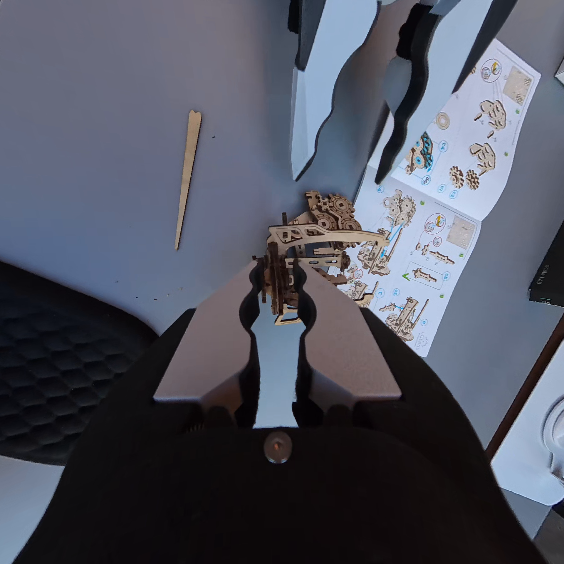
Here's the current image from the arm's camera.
depth at point <162, 43>:
16.9 cm.
camera distance difference point <463, 225> vs point <70, 88>:
7.8 cm.
lens-to-point <525, 85> distance:
23.1 cm.
point <367, 247> range from camera:
22.3 cm.
lens-to-point <83, 280> distance:
18.1 cm.
straight-line distance point <70, 88> to point <162, 43>:
7.1 cm.
point <345, 387> distance from viewpoint:
6.6 cm.
